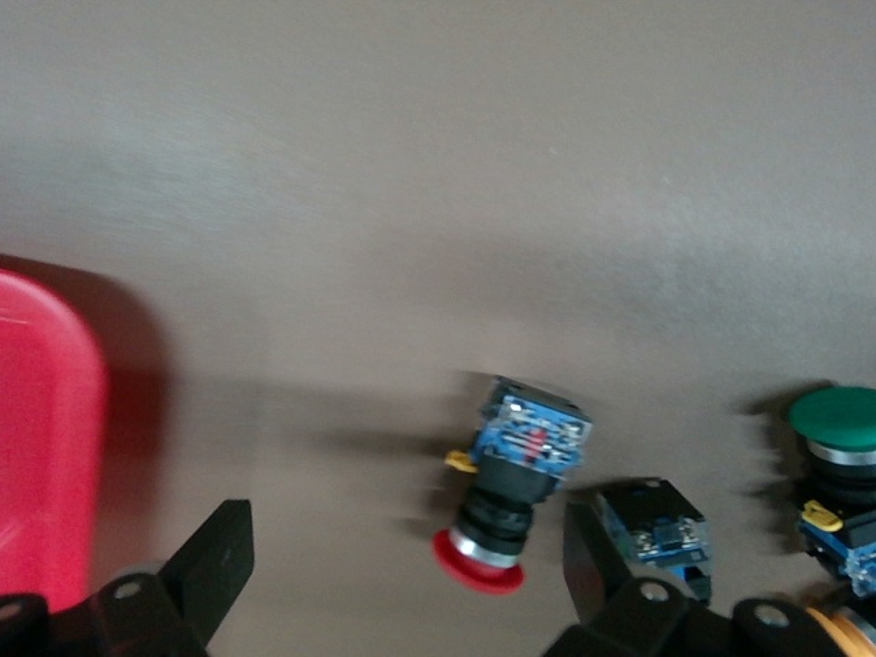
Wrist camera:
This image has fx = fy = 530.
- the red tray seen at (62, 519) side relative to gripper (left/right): left
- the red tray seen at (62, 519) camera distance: 189mm
